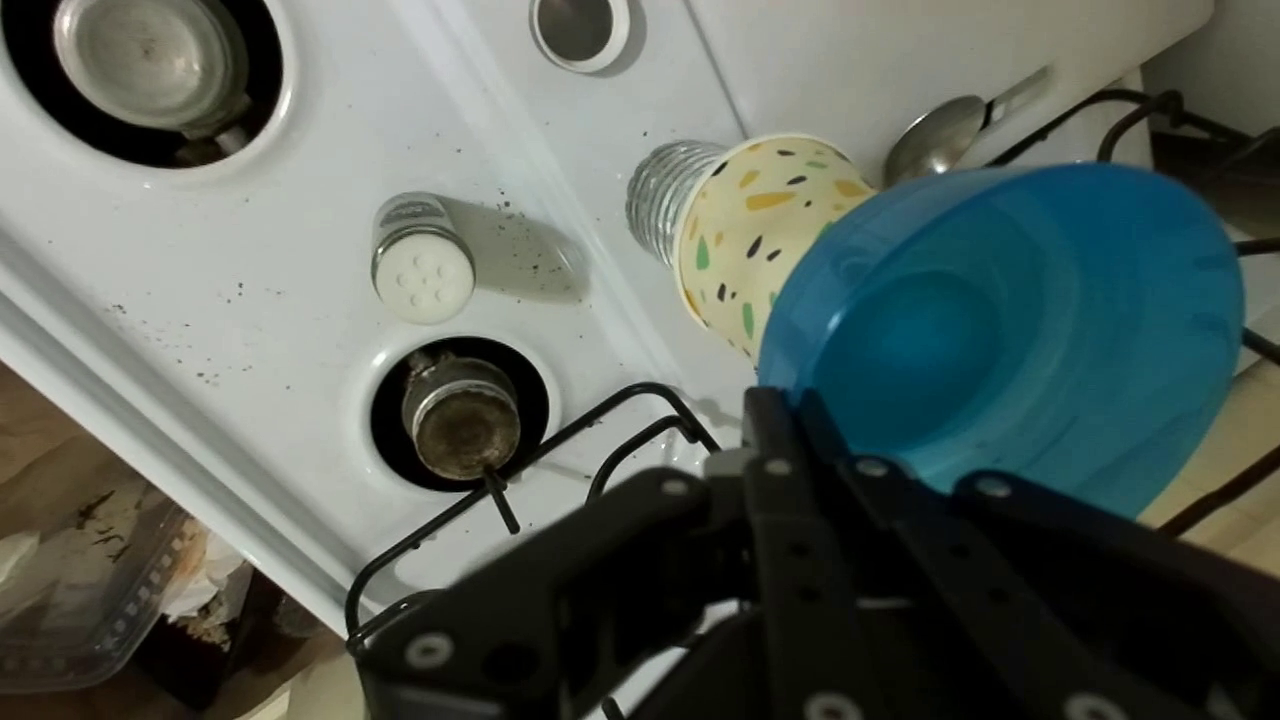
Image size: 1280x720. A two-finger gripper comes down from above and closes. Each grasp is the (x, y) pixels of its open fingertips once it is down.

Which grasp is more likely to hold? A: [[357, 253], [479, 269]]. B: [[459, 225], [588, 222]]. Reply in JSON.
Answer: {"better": "A", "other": "finger_hits_object"}

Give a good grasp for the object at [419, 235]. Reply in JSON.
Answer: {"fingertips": [[348, 271], [492, 247]]}

